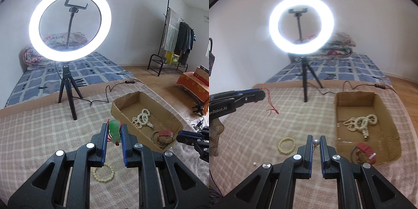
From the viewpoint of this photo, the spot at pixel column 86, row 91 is 51.6 centimeters away.
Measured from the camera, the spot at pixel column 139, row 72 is 166.7 centimeters away.
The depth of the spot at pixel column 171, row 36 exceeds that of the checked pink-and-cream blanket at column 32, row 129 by 95.5 centimeters.
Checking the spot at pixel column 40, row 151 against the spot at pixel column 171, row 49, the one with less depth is the spot at pixel column 40, row 151.
